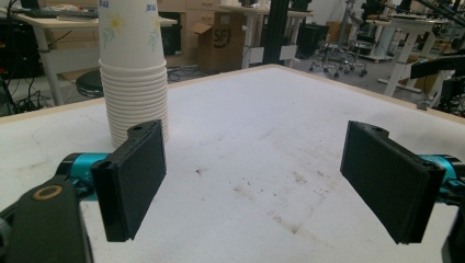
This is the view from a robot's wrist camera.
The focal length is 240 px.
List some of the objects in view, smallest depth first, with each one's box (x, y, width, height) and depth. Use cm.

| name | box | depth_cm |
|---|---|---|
| white paper cup | [98, 0, 67, 69] | 22.9 |
| white paper cup | [99, 59, 68, 18] | 24.2 |
| white desk | [0, 66, 465, 197] | 30.8 |
| black round stool | [76, 70, 27, 29] | 104.0 |
| white desk | [15, 14, 162, 91] | 148.1 |
| white desk | [219, 4, 94, 65] | 231.8 |
| white desk | [378, 18, 60, 78] | 235.7 |
| brown cardboard box | [192, 12, 54, 60] | 261.8 |
| white desk | [360, 20, 33, 44] | 450.5 |
| brown cardboard box | [326, 22, 26, 21] | 461.3 |

